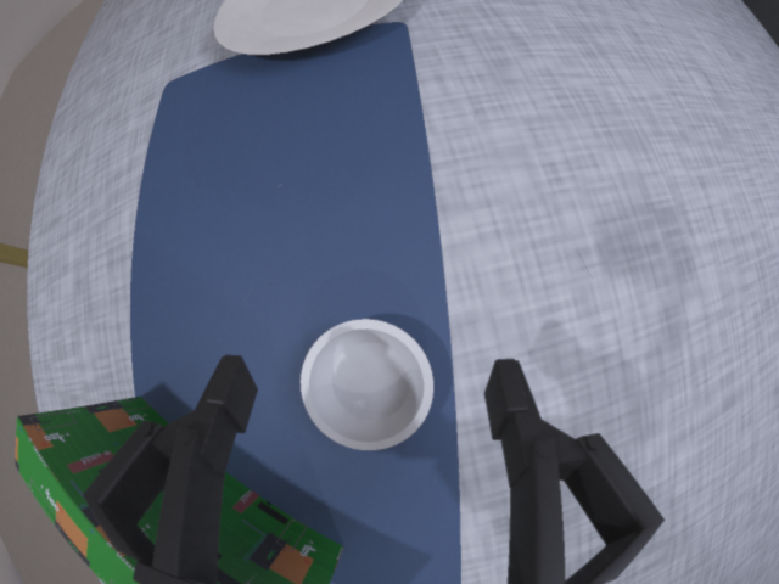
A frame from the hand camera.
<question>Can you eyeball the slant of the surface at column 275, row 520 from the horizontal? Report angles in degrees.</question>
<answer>90 degrees.</answer>
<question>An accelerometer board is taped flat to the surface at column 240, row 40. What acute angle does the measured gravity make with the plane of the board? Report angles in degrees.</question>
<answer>63 degrees.</answer>
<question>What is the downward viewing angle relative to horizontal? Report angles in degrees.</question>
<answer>82 degrees.</answer>
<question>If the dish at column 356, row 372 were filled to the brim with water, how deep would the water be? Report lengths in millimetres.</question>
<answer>17 mm.</answer>
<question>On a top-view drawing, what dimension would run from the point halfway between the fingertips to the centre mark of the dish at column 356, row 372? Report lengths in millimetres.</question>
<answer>13 mm.</answer>
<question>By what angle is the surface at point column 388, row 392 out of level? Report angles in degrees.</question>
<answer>0 degrees.</answer>
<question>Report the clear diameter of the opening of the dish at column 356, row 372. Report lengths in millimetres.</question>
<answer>53 mm.</answer>
